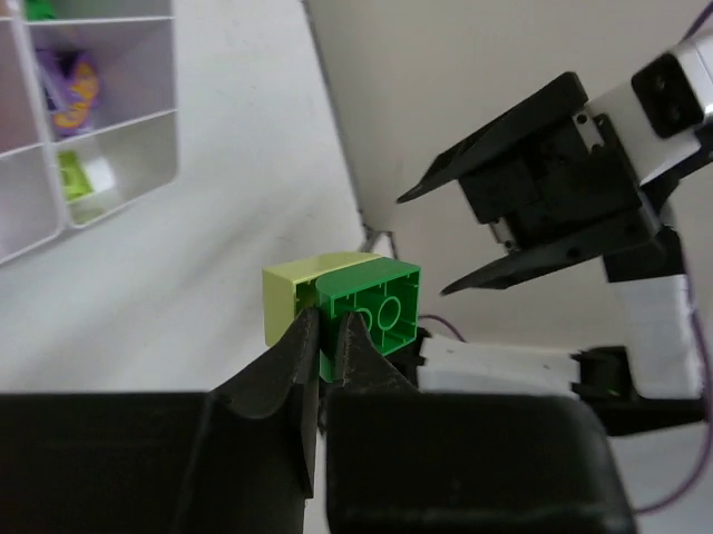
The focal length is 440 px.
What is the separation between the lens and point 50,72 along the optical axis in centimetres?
25.8

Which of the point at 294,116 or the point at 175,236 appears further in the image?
the point at 294,116

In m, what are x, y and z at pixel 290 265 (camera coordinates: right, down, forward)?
(-0.023, -0.002, 0.171)

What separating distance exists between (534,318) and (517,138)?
67.0 centimetres

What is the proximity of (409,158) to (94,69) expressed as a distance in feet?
1.866

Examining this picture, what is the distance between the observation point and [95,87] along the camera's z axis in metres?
0.298

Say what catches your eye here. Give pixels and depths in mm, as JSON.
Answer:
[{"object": "green brick", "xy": [372, 305], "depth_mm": 160}, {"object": "pale yellow-green brick", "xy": [289, 302], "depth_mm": 154}]

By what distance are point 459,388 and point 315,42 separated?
0.548 m

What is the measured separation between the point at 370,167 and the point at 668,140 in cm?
61.2

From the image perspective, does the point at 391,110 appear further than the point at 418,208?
No

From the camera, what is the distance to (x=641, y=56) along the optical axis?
1.887 feet

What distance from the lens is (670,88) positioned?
0.226 meters

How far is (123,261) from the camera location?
358mm

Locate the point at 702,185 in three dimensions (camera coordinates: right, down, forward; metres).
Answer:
(0.509, -0.124, 0.621)

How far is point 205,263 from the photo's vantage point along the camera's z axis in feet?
1.447

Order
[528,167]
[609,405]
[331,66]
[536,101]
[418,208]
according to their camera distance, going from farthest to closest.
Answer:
[418,208] > [331,66] > [609,405] > [528,167] > [536,101]

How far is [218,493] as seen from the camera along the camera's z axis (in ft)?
0.124

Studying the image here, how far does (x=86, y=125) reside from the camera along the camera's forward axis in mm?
319
